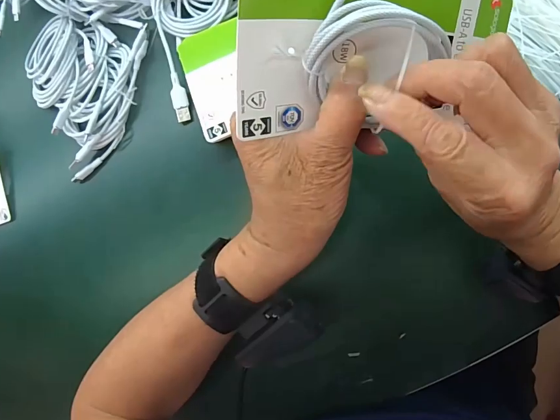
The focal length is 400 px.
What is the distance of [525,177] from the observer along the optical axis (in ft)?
0.519

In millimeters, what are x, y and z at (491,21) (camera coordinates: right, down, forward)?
(136, -121, 213)

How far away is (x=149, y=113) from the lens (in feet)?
1.223

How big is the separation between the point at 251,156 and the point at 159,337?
0.151m

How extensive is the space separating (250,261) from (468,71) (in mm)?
168

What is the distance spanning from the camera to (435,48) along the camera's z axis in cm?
18.1

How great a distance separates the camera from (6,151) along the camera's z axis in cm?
39.7

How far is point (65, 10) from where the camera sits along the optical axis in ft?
1.121

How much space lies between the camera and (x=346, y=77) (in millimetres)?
210

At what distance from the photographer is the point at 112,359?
283mm

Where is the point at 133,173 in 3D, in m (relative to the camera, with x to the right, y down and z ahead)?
(-0.144, -0.034, 0.375)

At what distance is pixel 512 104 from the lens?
0.152 m

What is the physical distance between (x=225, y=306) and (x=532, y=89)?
0.731 ft

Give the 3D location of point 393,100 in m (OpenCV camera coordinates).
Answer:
(0.054, -0.052, 0.181)

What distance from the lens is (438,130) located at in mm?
168
